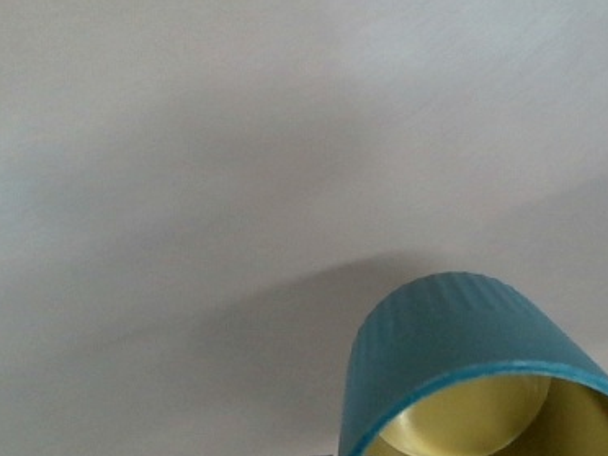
Which is closer to the camera if you compare the point at column 422, row 214 and the point at column 559, row 453? The point at column 559, row 453
Hey, which is nearer the camera, the point at column 505, row 7 or the cup at column 509, row 430? The cup at column 509, row 430
What distance separates the point at column 607, row 229 from the camera, in inches? 11.0 inches
Could you estimate how far the point at column 267, row 285 is from the camera, in inches? 11.9 inches
Report the point-to-point distance between the cup at column 509, row 430 and the point at column 559, row 453. (in inches) 1.1 inches
Estimate the true distance between the point at column 576, row 206 and the point at column 505, row 7. (in inches) 3.7 inches
